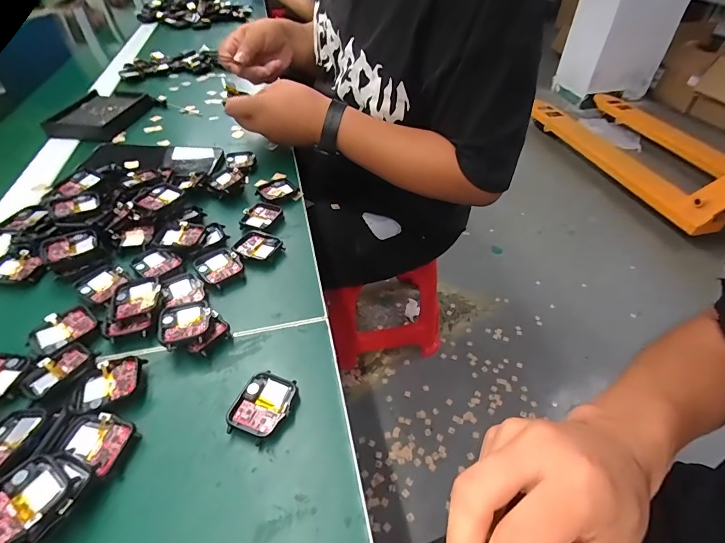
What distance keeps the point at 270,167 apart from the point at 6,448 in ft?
1.27

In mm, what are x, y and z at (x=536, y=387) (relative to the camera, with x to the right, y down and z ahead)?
(513, 341, 1074)

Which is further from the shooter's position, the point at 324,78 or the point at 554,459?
the point at 324,78

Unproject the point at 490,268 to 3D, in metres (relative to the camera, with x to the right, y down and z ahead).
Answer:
(0.539, -0.011, 1.536)

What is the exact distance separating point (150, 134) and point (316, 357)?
490 millimetres

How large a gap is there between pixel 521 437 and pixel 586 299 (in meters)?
1.38

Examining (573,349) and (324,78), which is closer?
(324,78)

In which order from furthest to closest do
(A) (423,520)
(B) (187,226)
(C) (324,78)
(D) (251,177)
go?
(A) (423,520), (C) (324,78), (D) (251,177), (B) (187,226)

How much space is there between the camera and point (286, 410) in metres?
0.27

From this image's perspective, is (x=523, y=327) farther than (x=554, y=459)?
Yes

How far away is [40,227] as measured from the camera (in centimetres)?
39.1

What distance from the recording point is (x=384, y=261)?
73.4 cm

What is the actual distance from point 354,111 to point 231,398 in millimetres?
381

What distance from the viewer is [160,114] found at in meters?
0.64

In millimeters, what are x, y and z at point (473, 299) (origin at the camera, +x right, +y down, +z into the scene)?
(411, 102, 1360)

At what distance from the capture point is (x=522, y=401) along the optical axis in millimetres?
1042

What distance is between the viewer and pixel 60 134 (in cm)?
56.9

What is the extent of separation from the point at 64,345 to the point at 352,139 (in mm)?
372

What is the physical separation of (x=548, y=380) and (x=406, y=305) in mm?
495

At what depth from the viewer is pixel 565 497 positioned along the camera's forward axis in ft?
0.54

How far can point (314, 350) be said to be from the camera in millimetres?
315

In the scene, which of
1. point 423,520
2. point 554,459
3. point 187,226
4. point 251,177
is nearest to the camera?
point 554,459

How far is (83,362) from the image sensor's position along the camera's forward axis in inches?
11.66
